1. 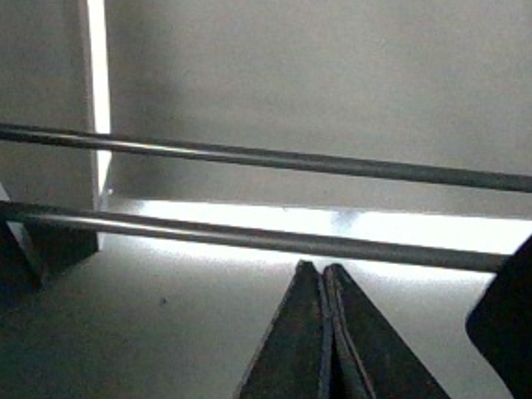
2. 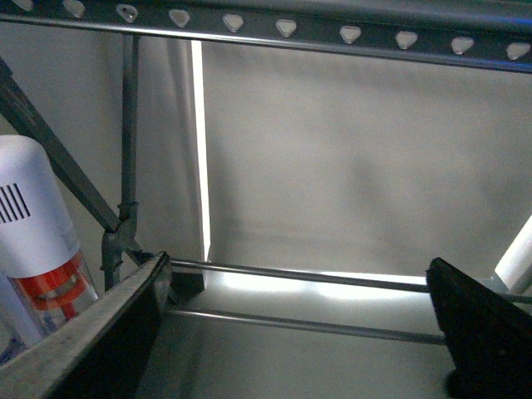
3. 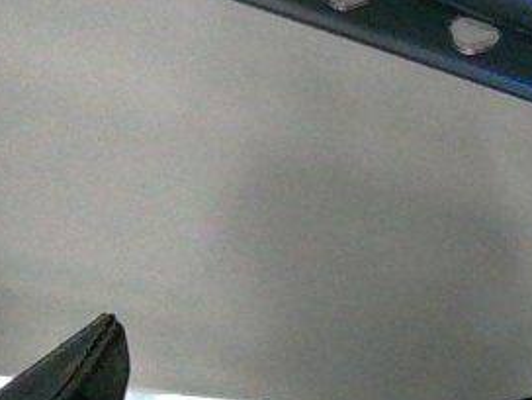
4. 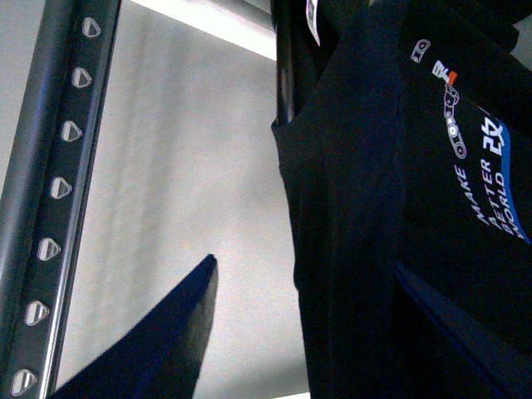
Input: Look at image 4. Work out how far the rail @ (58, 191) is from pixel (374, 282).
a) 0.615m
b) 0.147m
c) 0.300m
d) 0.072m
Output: c) 0.300m
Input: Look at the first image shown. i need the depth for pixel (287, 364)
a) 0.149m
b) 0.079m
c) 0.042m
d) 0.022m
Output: b) 0.079m
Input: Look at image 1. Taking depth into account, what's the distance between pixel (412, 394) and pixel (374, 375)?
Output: 0.004m
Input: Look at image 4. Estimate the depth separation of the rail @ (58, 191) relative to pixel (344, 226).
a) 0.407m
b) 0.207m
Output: b) 0.207m
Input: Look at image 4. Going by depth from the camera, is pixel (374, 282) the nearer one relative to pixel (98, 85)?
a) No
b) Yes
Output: b) Yes
